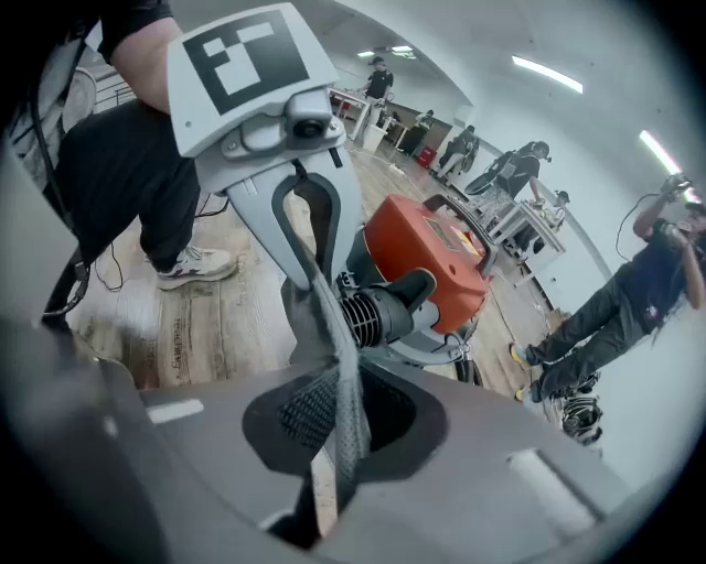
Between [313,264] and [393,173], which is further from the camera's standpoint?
[393,173]

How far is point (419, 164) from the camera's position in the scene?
3661 mm

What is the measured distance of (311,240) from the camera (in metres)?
0.716

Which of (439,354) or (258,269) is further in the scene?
(258,269)

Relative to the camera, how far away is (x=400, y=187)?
5.487 ft

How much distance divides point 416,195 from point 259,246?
5.752ft

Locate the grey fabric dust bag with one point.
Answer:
(328, 315)

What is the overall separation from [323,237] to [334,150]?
74 mm

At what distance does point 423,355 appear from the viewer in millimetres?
227

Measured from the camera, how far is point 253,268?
536mm

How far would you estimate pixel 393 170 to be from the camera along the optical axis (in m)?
2.057

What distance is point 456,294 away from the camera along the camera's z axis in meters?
0.170

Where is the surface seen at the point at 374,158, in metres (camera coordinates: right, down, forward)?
(0.304, -1.734, 2.132)

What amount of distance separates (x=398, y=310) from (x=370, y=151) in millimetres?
2987

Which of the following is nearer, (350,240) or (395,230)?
(350,240)

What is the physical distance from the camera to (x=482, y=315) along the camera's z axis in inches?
35.61

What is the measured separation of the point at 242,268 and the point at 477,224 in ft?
2.126

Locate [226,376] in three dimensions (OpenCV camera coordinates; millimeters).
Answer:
(-328, 258, 334)
